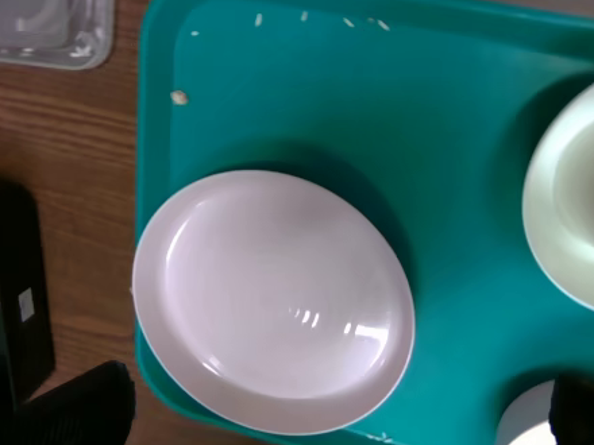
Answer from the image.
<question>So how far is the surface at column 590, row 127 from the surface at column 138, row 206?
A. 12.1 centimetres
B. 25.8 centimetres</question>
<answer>B. 25.8 centimetres</answer>
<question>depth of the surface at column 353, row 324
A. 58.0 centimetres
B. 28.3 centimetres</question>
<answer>B. 28.3 centimetres</answer>
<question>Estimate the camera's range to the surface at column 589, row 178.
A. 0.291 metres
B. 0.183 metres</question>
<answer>B. 0.183 metres</answer>
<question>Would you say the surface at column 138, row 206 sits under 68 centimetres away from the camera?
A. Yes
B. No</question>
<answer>A. Yes</answer>
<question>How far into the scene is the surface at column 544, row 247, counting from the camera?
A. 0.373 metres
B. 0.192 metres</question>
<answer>B. 0.192 metres</answer>
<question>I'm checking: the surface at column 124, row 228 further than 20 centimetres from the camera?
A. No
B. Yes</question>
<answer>B. Yes</answer>
